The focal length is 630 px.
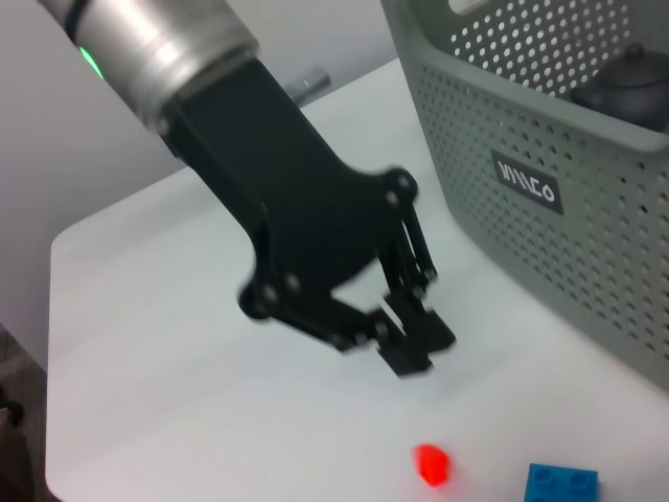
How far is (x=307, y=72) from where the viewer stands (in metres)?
0.805

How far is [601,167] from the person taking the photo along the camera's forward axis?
258 millimetres

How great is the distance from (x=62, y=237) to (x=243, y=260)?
0.939ft

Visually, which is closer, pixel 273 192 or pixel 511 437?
pixel 273 192

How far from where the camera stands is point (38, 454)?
161.8cm

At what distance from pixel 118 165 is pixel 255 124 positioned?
23.89 inches

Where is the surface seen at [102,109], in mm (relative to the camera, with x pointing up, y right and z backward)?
(173, -282, -758)

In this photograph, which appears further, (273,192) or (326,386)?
(326,386)

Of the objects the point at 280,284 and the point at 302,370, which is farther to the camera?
the point at 302,370

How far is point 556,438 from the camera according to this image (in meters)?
0.323

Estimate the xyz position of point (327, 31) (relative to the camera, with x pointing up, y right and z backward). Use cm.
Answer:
(27.6, -1.6, -78.7)

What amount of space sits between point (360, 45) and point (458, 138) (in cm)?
47.3

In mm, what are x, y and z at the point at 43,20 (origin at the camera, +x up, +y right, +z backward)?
(253, -321, -688)

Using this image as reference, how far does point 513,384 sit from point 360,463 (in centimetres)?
9.7

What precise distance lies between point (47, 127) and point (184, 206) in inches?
8.61

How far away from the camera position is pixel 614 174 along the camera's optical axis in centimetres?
25.3

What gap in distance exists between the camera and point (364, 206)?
0.849ft

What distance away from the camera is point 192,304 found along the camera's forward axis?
53.0cm

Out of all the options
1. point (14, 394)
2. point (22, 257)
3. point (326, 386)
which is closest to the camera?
point (326, 386)

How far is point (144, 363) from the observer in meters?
0.493

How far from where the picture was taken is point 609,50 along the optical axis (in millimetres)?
514

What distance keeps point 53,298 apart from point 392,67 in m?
0.455

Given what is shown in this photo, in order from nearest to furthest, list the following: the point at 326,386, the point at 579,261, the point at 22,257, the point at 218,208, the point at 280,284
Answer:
the point at 280,284 → the point at 579,261 → the point at 326,386 → the point at 218,208 → the point at 22,257
